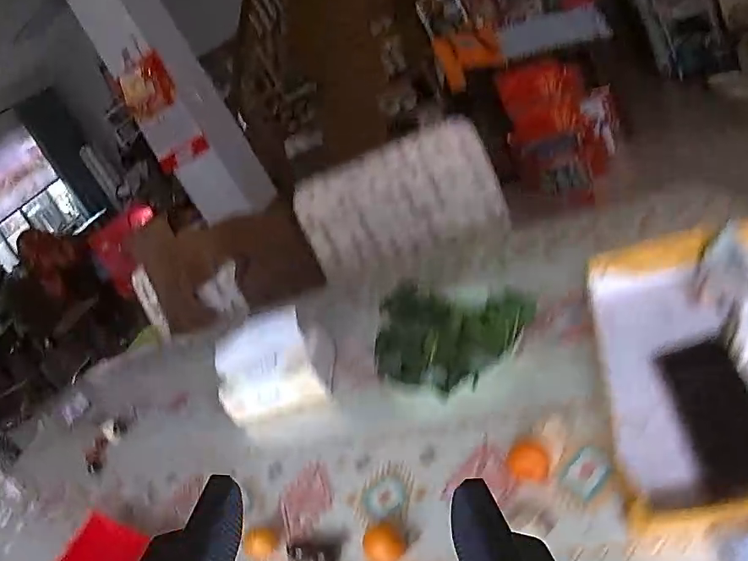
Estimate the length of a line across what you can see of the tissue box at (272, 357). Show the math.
Physical size ≈ 12.3 cm
Edges: (262, 315), (286, 411)
Size in the image = sqrt((286 - 262)^2 + (411 - 315)^2) = 99 px
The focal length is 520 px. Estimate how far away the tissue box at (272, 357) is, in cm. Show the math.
Distance = focal length * physical size / size in the image = 520 * 12.3 / 99 = 64.6 cm
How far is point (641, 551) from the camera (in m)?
0.30
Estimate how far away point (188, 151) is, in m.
2.64
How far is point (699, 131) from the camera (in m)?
2.10
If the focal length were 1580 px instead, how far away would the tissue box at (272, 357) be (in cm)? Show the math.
Distance = focal length * physical size / size in the image = 1580 * 12.3 / 99 = 196.3 cm
